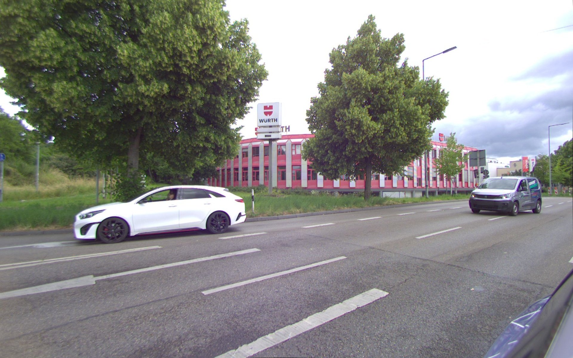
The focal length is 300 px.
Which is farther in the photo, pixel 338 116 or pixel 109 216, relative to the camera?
pixel 338 116

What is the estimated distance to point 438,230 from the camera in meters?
8.64

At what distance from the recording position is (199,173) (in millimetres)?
43178

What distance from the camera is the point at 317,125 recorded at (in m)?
22.2

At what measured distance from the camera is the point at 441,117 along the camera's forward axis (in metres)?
19.2

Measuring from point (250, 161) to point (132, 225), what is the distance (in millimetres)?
36020

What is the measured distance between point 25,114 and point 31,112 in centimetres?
21

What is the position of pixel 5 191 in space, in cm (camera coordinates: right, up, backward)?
(-1790, -102, -1912)

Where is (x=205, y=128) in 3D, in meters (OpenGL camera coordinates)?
(-3.12, 1.85, -12.02)

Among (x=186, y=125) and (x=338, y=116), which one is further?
(x=338, y=116)

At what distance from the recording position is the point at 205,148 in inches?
482

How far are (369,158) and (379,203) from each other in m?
3.76

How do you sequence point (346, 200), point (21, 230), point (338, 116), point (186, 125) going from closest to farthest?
point (21, 230)
point (186, 125)
point (346, 200)
point (338, 116)

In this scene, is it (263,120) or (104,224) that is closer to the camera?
(104,224)

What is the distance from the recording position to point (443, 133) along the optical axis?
160 ft

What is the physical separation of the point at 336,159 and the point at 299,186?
19.3 metres

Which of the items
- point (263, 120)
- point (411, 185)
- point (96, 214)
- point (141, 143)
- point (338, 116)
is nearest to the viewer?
point (96, 214)

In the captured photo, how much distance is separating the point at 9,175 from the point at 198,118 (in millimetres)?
21575

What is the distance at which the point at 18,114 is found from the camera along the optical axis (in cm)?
1023

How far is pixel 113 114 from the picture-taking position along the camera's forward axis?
1037 cm

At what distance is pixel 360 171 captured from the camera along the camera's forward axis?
23535 mm

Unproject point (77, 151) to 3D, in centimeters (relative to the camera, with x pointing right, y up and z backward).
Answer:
(-805, 90, -1160)

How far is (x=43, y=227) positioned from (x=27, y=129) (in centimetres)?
367
